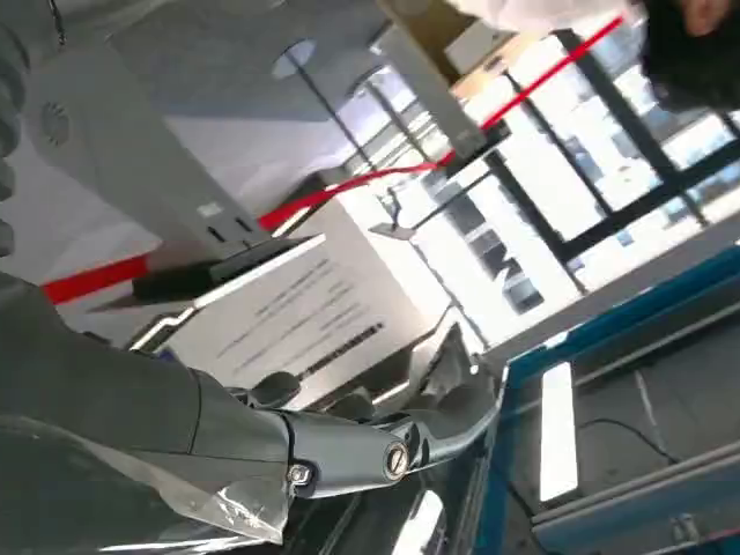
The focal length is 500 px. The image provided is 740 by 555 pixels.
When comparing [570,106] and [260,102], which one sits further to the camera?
[570,106]

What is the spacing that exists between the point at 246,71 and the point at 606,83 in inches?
131.93

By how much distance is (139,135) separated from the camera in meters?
1.076

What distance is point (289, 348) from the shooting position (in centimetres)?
566.0

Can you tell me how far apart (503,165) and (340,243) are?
5.841ft

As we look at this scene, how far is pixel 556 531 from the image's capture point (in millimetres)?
2167

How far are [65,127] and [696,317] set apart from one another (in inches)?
150.49

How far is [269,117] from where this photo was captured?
124.83 inches

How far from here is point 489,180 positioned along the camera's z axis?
5014mm

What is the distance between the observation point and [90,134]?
1007mm

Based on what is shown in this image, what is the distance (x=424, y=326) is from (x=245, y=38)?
3.464m

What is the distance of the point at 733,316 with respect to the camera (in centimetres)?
341.4

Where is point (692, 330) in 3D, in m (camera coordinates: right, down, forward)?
(2.173, 0.357, 3.466)

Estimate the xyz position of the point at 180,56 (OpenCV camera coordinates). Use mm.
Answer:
(-788, -922, 2039)

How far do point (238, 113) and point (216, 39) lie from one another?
74.3cm

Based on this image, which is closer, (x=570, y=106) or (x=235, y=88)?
(x=235, y=88)

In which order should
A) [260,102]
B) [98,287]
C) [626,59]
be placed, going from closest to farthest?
[98,287], [260,102], [626,59]

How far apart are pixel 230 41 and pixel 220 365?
4496 mm

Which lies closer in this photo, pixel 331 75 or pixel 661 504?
pixel 661 504

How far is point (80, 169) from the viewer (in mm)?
1046

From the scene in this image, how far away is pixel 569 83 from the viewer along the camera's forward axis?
4536mm

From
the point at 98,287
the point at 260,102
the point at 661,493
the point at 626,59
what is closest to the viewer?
the point at 98,287

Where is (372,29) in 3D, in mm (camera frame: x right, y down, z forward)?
(13, -1545, 3115)
